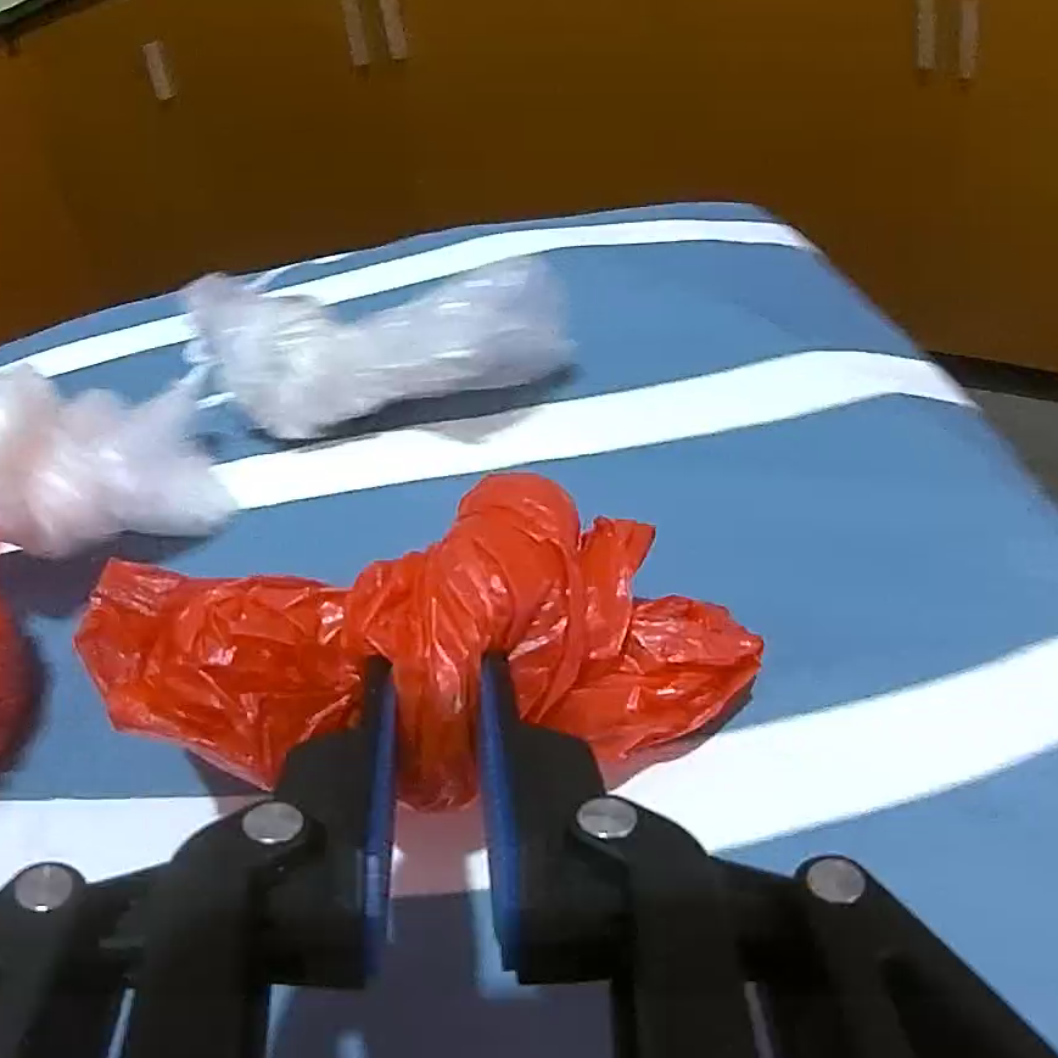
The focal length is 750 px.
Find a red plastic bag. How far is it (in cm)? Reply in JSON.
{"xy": [235, 670], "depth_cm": 12.9}
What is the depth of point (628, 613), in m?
0.135
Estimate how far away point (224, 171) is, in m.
1.148
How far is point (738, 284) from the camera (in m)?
0.296
